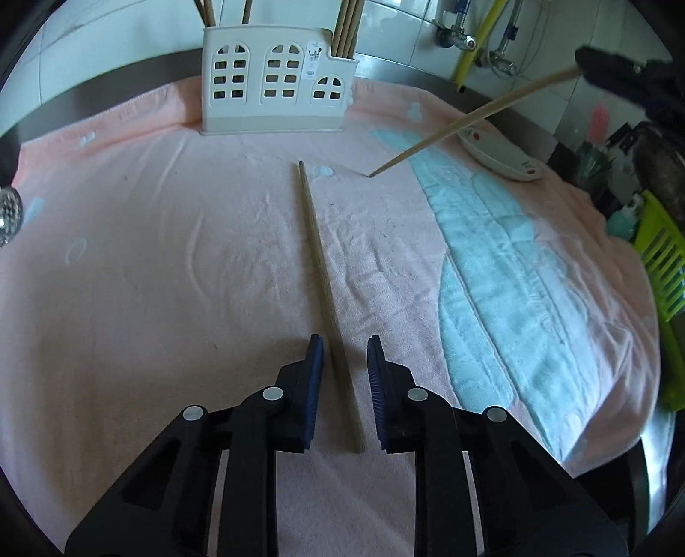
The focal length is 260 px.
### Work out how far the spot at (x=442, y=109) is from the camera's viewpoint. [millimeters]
407

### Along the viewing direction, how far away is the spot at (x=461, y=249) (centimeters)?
20.6

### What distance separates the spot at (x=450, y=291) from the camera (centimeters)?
17.2

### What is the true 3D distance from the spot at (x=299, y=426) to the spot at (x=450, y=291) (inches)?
5.5

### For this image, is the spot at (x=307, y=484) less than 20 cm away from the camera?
Yep

